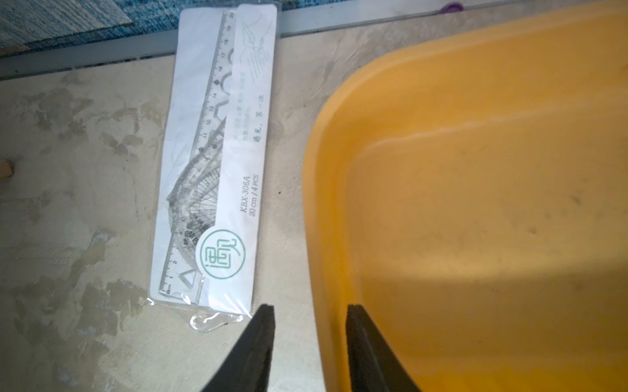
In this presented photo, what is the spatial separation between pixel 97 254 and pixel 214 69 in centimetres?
16.7

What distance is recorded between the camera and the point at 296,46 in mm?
170

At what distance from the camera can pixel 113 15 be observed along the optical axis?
0.199 meters

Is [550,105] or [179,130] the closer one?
[550,105]

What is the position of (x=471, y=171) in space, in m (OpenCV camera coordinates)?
(0.100, -0.013, 0.136)

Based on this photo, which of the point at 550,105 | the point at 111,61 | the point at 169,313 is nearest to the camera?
the point at 550,105

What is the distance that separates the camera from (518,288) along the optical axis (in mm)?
128

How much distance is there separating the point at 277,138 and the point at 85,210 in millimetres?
174

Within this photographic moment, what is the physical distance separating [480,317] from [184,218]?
20.0 cm

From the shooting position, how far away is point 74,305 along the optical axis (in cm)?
17.8

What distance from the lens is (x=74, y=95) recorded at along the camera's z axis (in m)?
0.197

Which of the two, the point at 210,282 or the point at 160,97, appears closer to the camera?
the point at 210,282

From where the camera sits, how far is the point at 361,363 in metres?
0.073

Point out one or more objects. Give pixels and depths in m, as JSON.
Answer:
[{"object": "mustard-yellow storage box", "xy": [476, 176], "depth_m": 0.136}, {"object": "desktop", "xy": [84, 204], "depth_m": 0.185}]

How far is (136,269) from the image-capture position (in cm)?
17.2

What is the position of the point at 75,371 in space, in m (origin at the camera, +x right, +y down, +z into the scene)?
(-0.184, 0.130, 0.172)

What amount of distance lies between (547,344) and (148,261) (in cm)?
26.4

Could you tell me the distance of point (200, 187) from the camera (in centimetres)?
16.0
